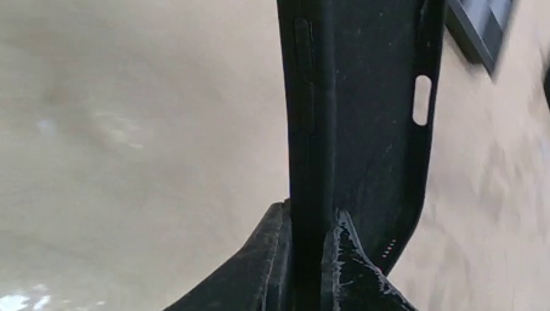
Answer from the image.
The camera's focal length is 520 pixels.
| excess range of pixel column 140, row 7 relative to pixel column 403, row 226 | 56mm |
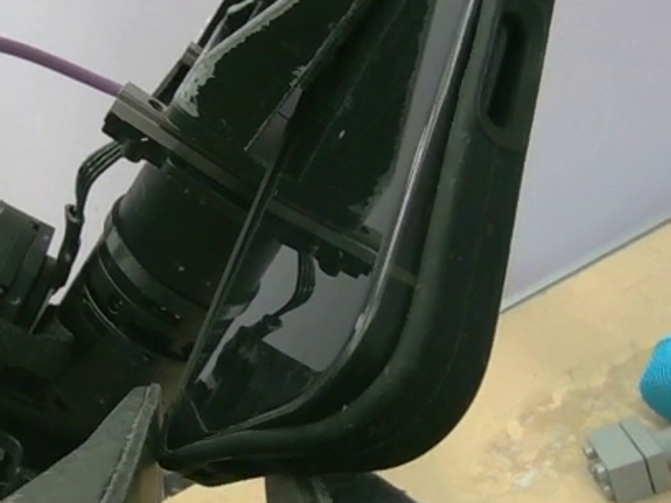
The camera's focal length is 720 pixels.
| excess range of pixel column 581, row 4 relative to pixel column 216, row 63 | 434mm |
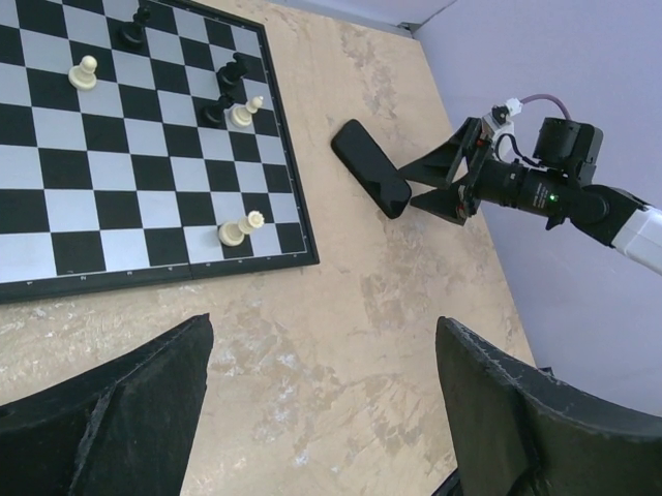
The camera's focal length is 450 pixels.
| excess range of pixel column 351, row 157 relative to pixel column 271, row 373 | 162mm |
